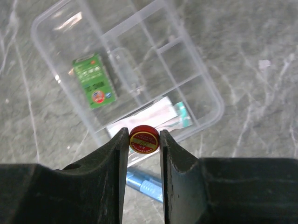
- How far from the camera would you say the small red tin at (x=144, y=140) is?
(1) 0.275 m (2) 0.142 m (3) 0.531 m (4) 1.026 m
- (2)
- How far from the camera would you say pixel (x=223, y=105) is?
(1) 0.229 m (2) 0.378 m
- (1)
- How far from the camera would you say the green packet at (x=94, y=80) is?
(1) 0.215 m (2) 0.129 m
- (1)
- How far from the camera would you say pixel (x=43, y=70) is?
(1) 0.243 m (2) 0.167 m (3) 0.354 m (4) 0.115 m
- (1)
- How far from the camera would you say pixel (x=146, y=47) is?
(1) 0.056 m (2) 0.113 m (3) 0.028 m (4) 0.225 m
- (4)
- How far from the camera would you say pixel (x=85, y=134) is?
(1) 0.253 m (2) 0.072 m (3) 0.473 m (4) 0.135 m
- (1)
